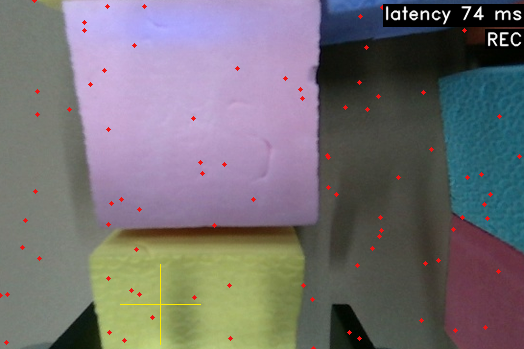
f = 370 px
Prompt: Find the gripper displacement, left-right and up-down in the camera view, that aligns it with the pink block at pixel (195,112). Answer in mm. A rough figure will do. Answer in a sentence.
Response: The in-plane displacement between the gripper axis and the pink block at pixel (195,112) amounts to 3 millimetres to the left and 86 millimetres up.

